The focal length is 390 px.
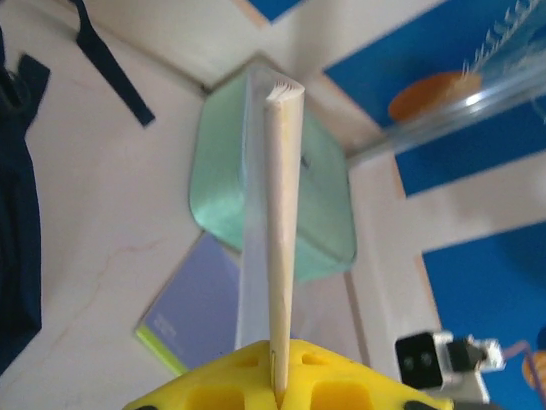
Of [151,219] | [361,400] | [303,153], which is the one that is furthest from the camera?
[303,153]

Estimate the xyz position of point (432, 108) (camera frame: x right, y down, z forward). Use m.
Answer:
(0.299, -0.181, 0.739)

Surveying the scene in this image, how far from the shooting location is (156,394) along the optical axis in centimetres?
6.6

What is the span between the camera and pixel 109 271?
13.53 inches

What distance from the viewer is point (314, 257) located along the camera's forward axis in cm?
50.5

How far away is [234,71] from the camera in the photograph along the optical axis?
559mm

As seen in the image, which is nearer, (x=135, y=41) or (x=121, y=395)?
(x=121, y=395)

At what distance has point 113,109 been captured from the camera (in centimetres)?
40.9

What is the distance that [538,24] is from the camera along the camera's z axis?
572mm

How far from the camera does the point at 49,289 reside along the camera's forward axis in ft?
0.976

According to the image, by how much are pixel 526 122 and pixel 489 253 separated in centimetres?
23.5

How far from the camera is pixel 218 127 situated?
18.89 inches

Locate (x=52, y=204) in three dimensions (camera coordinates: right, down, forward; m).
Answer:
(-0.182, 0.000, 0.322)

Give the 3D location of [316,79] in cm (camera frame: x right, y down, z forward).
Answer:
(6.7, -19.3, 61.1)

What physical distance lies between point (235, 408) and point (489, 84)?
30.21 inches

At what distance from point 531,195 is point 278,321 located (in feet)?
2.385

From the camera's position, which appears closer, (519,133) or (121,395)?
(121,395)

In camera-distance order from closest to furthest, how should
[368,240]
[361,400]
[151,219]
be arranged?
[361,400], [151,219], [368,240]

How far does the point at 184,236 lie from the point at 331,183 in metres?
0.247

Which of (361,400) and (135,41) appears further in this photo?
(135,41)

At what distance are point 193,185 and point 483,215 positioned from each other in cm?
51.8

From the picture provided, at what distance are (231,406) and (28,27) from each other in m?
0.412

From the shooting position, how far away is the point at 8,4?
1.157 ft
